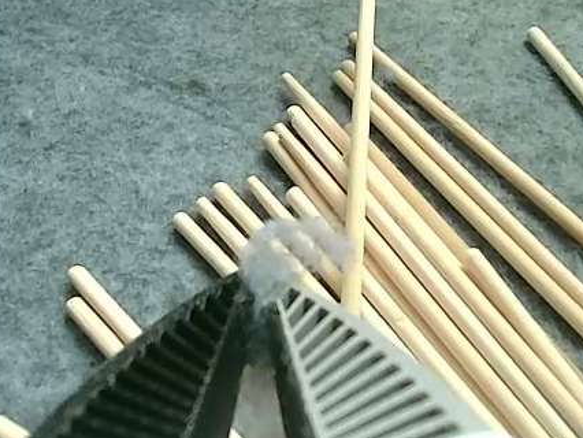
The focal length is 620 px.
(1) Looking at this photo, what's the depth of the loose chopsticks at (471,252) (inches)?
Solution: 7.3 inches
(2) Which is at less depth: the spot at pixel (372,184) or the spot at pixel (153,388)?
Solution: the spot at pixel (153,388)
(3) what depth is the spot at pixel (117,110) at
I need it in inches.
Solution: 8.5 inches
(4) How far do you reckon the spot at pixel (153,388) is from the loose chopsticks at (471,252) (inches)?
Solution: 4.7 inches
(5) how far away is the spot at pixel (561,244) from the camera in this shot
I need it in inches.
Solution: 7.7 inches
